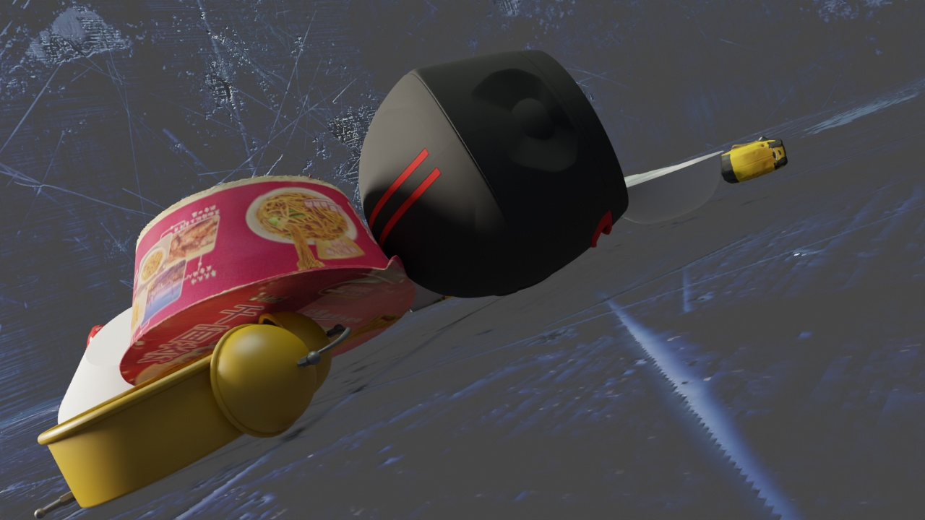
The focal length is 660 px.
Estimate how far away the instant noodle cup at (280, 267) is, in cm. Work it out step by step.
Edge pixels: (131, 326), (413, 283)
Actual size ≈ 18.1 cm
Size in pixels = √((413 - 131)² + (326 - 283)²) = 285 px
Depth = focal length × actual size / size in pixels = 660 × 18.1 / 285 = 41.9 cm
